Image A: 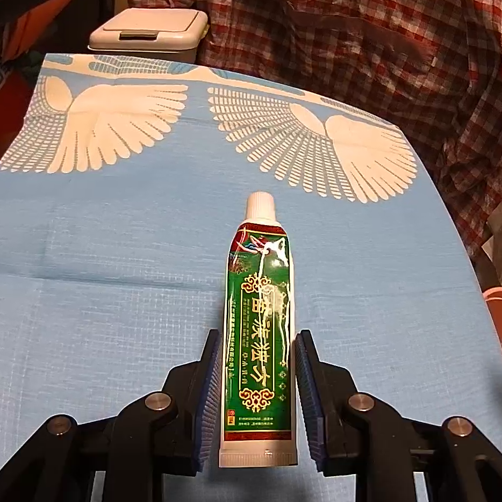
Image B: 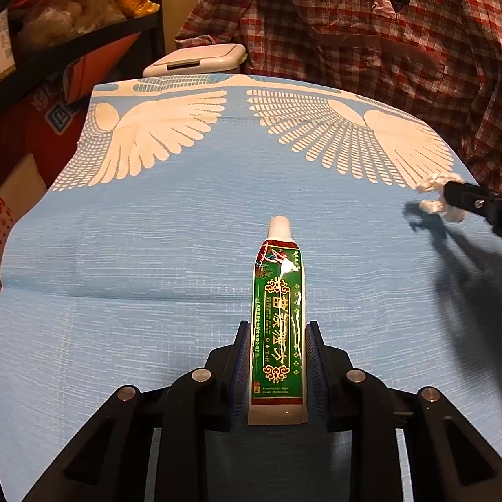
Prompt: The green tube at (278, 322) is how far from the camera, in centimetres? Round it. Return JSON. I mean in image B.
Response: {"value_cm": 12}

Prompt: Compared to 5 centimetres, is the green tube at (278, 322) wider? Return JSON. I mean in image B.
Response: {"value": false}

